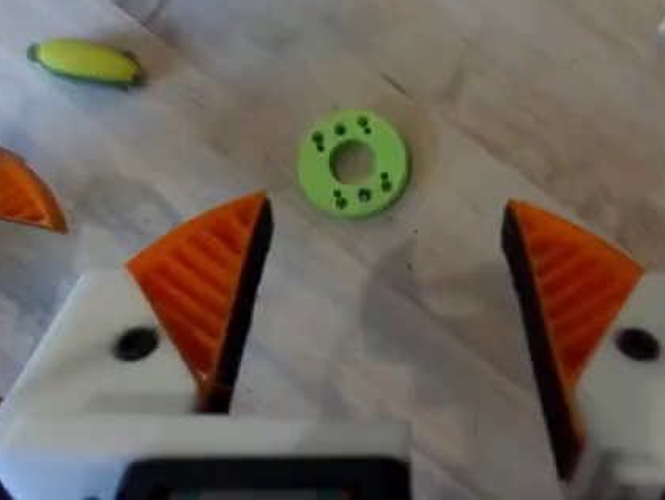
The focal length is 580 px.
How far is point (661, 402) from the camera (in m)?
0.146
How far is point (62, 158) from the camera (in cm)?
50.7
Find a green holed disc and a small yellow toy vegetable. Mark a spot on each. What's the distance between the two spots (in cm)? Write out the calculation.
Green holed disc: at (353, 164), depth ~ 48.3 cm
Small yellow toy vegetable: at (87, 62), depth ~ 48.6 cm
Gap across the image ~ 24.1 cm
Depth gap = 48.6 - 48.3 = 0.3 cm
Total distance = sqrt(gap across the image**2 + depth gap**2) = sqrt(24.1**2 + 0.3**2) = 24.1 cm
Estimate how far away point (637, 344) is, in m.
0.167
